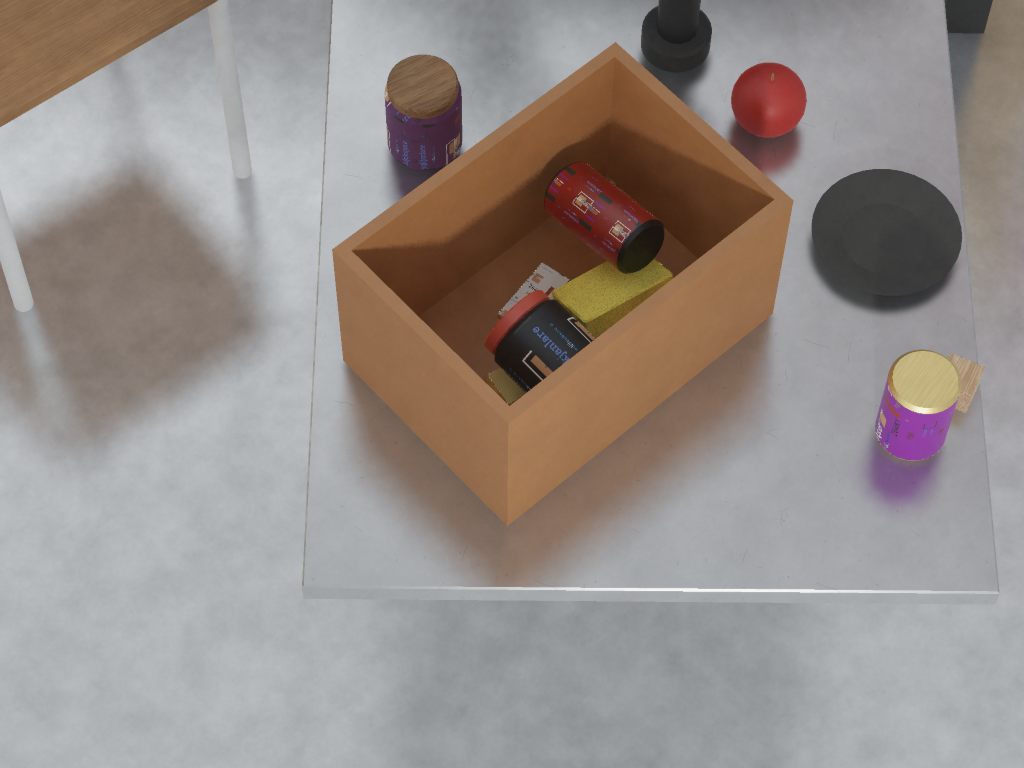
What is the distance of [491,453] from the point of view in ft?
8.416

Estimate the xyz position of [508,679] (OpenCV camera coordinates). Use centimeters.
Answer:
(-0.5, 39.3, 347.6)

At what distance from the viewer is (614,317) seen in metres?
2.687

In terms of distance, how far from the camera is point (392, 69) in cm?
280.6

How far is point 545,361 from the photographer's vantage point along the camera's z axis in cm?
261.9

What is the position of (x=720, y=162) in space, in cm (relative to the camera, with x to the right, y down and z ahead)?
(21.1, -22.4, 264.2)

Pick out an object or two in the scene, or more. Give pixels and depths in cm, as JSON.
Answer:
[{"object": "plate", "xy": [886, 232], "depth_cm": 283.7}, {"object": "jar", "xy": [423, 112], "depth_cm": 278.1}]

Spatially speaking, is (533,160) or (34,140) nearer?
(533,160)

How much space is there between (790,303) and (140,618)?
114.6 centimetres

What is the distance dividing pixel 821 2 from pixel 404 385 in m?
0.725

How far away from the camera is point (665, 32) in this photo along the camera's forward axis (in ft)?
9.550

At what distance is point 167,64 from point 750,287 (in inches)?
60.60

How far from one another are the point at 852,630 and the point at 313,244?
3.163 feet

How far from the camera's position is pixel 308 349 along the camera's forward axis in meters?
3.721

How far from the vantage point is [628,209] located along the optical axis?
8.795ft

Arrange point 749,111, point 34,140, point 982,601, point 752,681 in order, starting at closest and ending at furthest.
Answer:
1. point 982,601
2. point 749,111
3. point 752,681
4. point 34,140

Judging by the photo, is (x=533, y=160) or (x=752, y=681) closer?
(x=533, y=160)

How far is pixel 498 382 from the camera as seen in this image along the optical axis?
269.7 centimetres
